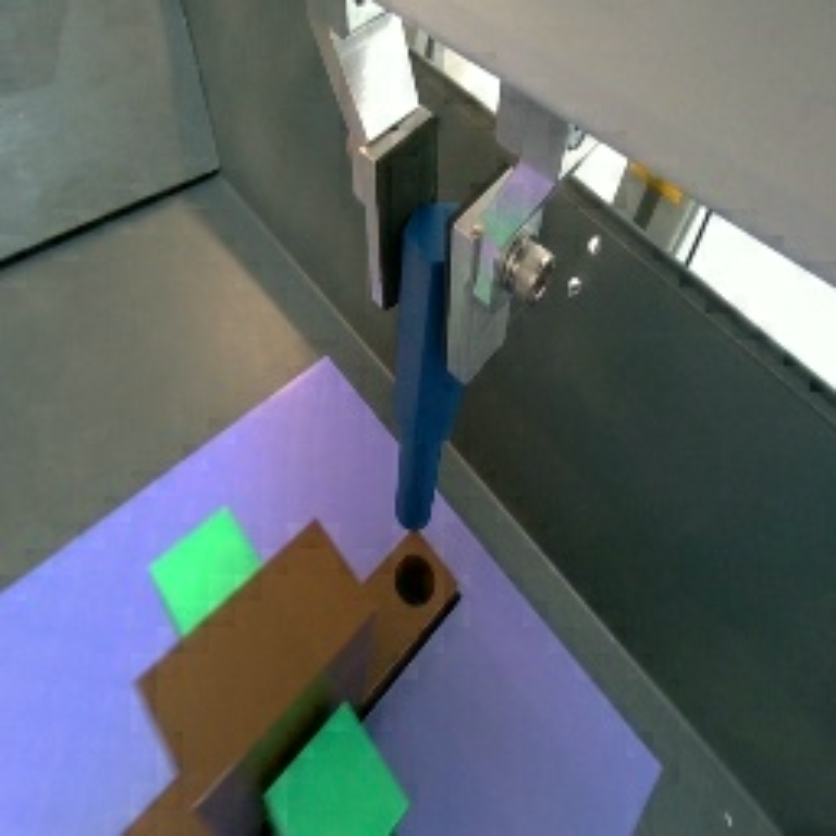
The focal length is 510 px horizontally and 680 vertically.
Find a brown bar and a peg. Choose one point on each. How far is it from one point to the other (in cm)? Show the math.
Brown bar: pixel (282, 671), depth ≈ 13.9 cm
Peg: pixel (422, 360), depth ≈ 14.7 cm
Gap in the image plane ≈ 7.5 cm
Depth gap = 14.7 − 13.9 = 0.8 cm
Distance = √(gap in the image plane² + depth gap²) = √(7.5² + 0.8²) = 7.5 cm
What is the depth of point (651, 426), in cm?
26.3
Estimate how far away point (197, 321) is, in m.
0.371
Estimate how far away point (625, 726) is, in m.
0.223
